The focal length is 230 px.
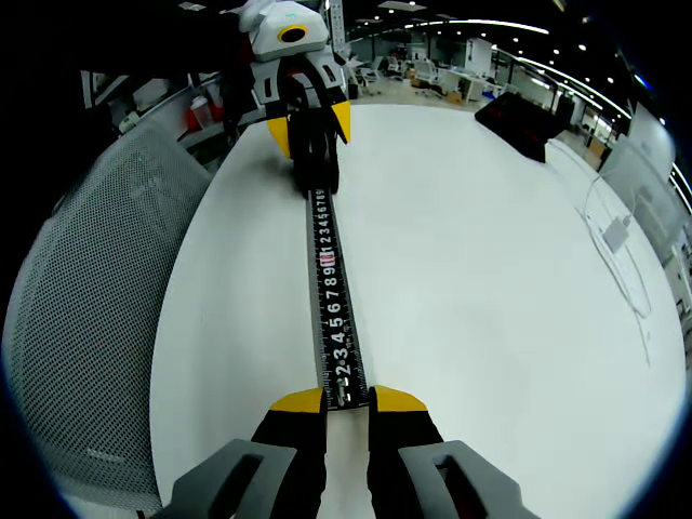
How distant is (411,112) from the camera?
38.4 centimetres

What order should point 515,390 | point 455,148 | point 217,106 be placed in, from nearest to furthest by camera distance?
point 515,390, point 455,148, point 217,106

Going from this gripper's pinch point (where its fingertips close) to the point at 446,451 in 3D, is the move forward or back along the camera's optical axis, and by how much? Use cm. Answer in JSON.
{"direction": "back", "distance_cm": 7.8}

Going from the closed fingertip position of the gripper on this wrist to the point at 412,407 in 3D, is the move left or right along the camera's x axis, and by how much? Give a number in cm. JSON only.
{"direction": "right", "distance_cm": 2.3}

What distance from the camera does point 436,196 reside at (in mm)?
218

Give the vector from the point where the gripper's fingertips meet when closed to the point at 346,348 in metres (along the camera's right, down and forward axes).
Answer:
(-0.004, -0.018, 0.006)

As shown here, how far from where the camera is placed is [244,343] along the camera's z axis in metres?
0.145

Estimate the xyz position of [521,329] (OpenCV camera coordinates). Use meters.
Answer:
(0.136, 0.042, 0.137)

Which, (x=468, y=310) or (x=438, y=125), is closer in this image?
(x=468, y=310)

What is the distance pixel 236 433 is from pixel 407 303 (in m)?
0.148

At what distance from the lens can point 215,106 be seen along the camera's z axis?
0.812m

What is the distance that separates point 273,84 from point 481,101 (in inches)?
171.21

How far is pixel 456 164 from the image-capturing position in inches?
10.06

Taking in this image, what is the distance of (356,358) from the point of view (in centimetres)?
12.7

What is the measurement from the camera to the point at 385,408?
0.272 feet

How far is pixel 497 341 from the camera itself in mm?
135

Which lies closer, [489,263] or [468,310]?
[468,310]

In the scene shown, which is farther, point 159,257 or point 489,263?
point 159,257

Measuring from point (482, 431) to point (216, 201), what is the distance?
13.52 inches

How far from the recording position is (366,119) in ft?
1.184

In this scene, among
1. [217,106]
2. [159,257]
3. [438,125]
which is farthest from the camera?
[217,106]

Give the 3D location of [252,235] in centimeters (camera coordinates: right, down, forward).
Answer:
(-8.9, -3.8, 20.1)

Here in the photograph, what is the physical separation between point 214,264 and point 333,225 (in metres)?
0.115

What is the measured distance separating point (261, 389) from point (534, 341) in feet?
0.669

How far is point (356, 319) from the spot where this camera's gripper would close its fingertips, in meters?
0.042

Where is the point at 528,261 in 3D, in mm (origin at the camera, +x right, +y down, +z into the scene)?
(174, -14, 170)

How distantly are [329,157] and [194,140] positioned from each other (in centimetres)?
117.3
